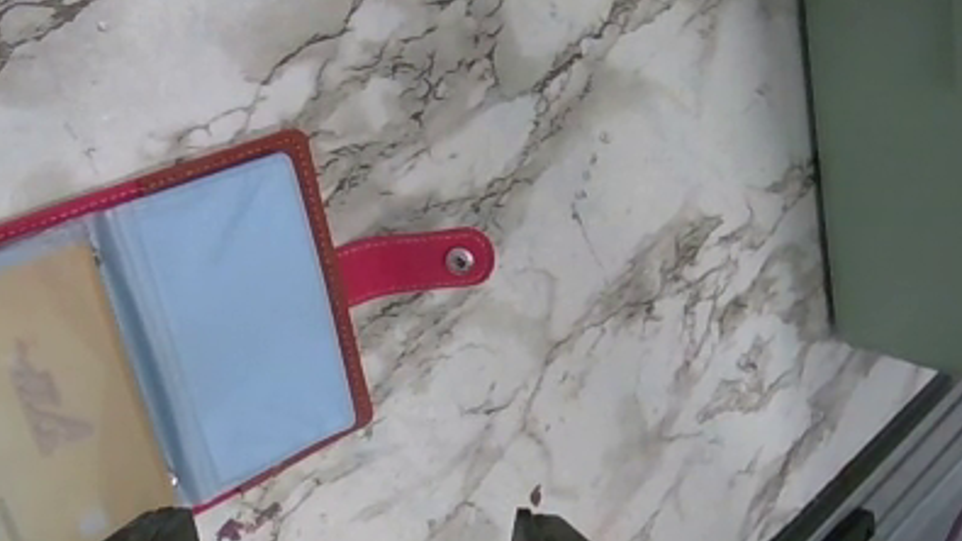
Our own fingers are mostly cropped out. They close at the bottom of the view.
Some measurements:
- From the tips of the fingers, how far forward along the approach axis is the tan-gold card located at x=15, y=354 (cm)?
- 9.1 centimeters.
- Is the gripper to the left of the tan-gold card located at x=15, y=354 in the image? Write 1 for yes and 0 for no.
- 0
